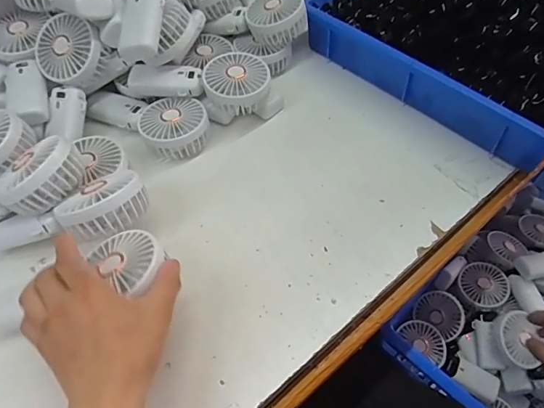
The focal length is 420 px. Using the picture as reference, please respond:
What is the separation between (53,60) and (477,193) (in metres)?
0.566

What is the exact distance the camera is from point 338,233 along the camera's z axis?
0.501 metres

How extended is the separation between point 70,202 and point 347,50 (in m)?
0.437

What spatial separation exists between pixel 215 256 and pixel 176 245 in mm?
46

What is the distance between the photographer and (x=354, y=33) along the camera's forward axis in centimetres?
61.0

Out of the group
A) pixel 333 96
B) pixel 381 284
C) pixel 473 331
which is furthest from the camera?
pixel 473 331

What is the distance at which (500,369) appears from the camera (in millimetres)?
679

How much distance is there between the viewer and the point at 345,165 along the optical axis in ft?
1.827

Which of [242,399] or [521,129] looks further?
[521,129]

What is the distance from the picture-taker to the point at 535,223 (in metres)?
0.849

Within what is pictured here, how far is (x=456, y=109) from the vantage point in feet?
1.817

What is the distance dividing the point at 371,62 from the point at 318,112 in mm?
108

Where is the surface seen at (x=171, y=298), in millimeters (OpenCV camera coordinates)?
(-86, 82, 380)

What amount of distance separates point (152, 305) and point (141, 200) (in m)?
0.133

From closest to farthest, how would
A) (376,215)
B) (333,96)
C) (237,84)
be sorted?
(376,215) < (237,84) < (333,96)

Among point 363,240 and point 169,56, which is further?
point 169,56

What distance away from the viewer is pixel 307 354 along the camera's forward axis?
0.416 meters

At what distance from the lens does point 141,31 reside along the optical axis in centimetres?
51.3

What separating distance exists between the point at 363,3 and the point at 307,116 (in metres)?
0.213

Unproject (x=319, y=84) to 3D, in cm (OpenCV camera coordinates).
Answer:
(7.6, -18.6, 65.8)

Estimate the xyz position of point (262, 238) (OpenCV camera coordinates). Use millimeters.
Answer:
(-10, 41, 500)

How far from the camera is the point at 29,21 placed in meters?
0.607

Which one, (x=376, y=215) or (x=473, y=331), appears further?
(x=473, y=331)
